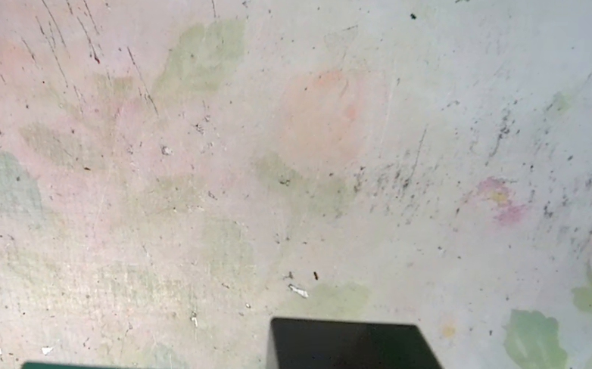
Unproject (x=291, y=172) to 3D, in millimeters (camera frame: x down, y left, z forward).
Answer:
(-5, 5, 261)

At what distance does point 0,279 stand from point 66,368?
0.715 feet

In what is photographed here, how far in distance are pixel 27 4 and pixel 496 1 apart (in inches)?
8.18

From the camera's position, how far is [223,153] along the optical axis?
0.254m

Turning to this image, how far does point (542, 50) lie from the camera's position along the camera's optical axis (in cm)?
25.9

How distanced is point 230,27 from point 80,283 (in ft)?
0.492

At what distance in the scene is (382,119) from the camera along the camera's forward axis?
0.259m

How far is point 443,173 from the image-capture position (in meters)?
0.270

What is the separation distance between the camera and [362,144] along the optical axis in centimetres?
26.1

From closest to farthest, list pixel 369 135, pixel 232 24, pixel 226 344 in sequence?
pixel 232 24 < pixel 369 135 < pixel 226 344

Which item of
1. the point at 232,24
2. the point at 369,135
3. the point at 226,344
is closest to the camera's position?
the point at 232,24

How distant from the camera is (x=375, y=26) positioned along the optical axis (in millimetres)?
246

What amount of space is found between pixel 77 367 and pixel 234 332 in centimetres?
20.8

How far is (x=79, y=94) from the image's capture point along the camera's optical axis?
0.776 feet

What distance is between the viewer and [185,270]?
270 millimetres

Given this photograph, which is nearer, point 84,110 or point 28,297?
point 84,110

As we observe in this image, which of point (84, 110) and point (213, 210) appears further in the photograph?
point (213, 210)

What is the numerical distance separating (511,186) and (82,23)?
0.707 feet

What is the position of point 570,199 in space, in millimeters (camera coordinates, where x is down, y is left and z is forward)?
(8, -124, 281)

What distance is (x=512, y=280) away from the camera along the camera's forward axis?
0.955 ft

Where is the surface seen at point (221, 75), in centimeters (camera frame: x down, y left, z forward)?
(-4.7, 3.7, 24.3)

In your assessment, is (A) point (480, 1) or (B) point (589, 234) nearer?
(A) point (480, 1)
